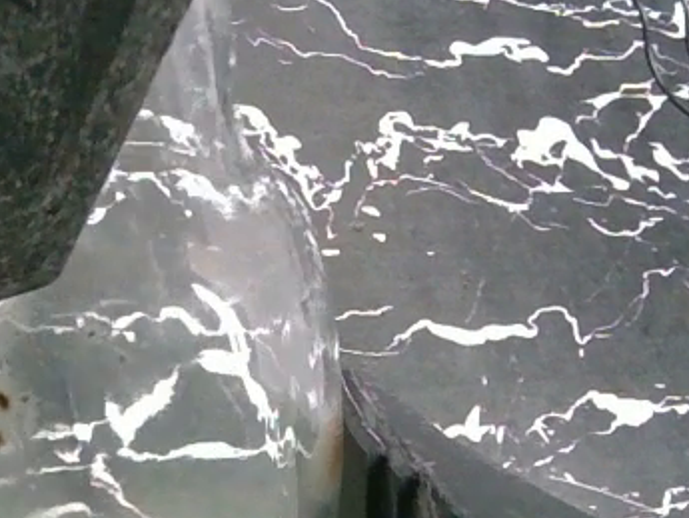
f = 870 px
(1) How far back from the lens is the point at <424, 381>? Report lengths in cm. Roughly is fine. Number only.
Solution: 34
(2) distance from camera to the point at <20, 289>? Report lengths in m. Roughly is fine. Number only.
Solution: 0.09
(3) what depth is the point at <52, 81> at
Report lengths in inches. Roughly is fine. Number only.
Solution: 3
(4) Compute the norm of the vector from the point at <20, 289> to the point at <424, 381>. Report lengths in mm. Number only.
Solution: 261
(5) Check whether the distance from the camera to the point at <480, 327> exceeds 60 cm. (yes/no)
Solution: No.
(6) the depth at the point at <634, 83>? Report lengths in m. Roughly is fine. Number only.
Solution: 0.46
